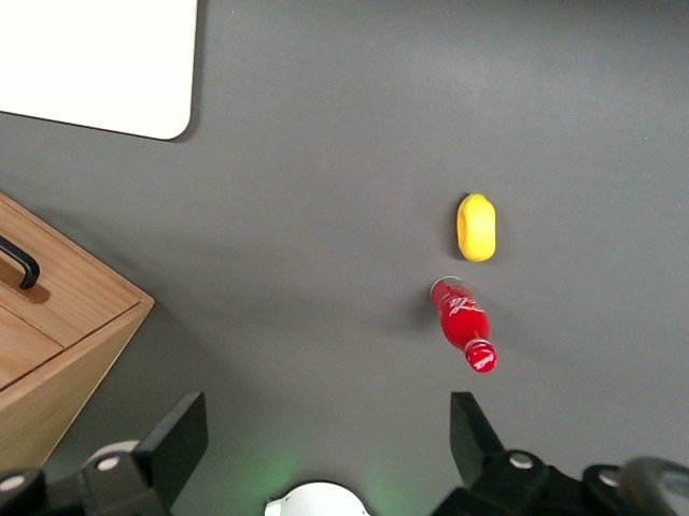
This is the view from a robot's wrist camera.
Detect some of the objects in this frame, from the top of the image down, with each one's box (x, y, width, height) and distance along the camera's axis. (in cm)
1. white rectangular board: [0, 0, 197, 140], 50.4 cm
2. yellow oval object: [456, 192, 40, 69], 50.1 cm
3. wooden drawer cabinet: [0, 194, 153, 276], 43.8 cm
4. red coca-cola bottle: [431, 276, 67, 97], 44.4 cm

